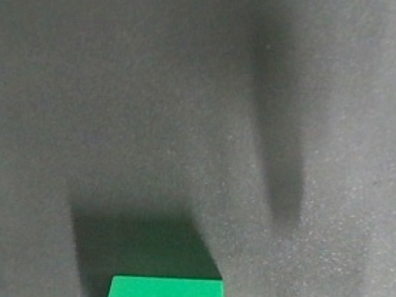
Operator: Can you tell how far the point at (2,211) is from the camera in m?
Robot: 0.163
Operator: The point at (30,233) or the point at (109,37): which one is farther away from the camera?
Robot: point at (30,233)
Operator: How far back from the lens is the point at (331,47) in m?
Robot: 0.137
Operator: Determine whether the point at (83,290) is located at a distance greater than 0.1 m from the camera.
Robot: yes
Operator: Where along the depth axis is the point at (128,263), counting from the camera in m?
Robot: 0.171
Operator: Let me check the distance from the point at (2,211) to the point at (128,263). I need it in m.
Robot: 0.041
